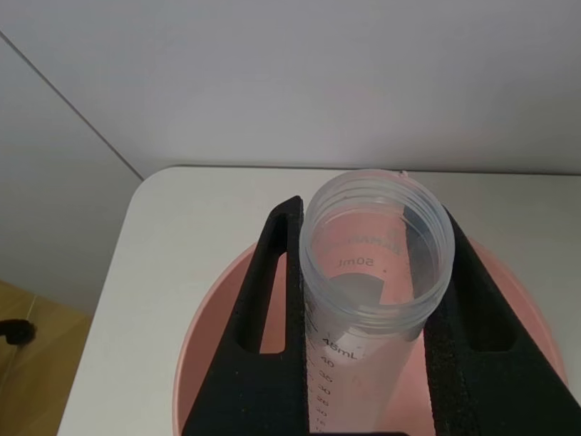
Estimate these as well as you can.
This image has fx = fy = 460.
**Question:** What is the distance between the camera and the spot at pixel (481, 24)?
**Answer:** roughly 18.4 centimetres

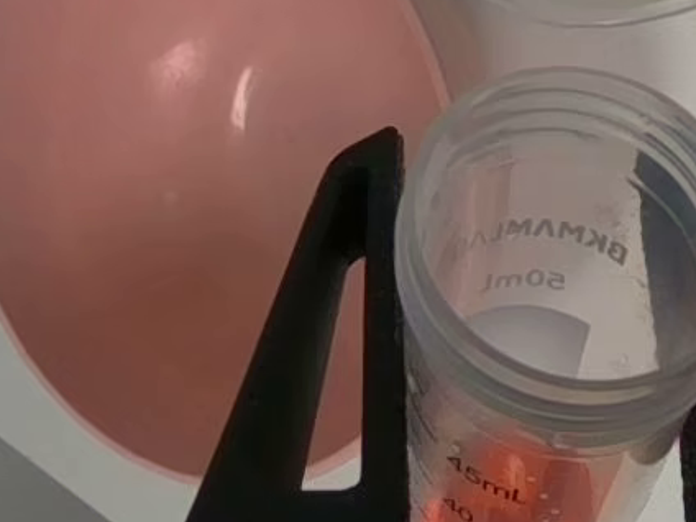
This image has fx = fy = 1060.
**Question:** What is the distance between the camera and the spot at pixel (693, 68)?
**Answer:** roughly 25.5 centimetres

